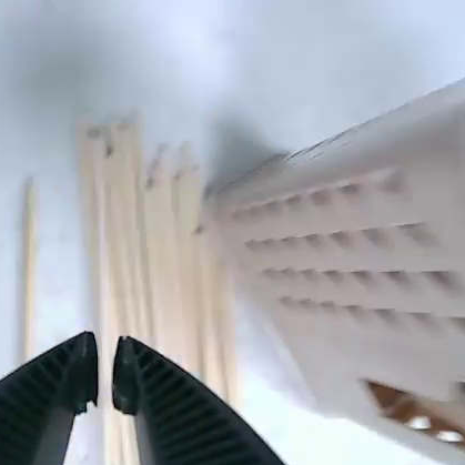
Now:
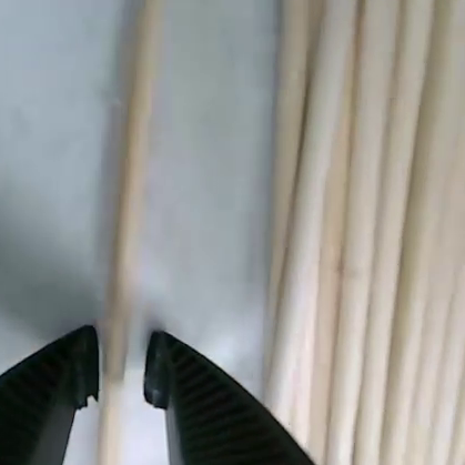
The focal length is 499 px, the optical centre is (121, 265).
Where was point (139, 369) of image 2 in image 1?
hidden
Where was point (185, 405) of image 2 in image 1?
on the gripper
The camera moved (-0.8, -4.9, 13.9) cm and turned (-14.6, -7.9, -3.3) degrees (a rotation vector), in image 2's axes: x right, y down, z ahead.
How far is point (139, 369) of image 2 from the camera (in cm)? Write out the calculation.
Match in image 1: hidden, so can't triangulate
Depth ≈ 14.4 cm
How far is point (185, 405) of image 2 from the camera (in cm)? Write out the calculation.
Match in image 1: it moves with the camera, so can't triangulate
Depth ≈ 10.3 cm
